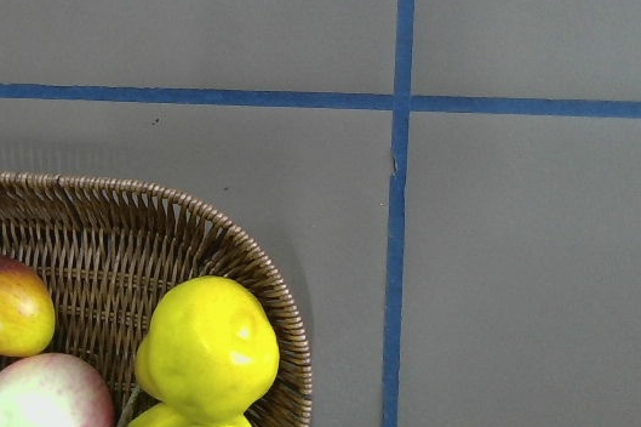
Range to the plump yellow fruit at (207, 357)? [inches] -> 11.3 in
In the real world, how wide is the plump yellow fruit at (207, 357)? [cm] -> 7.4 cm
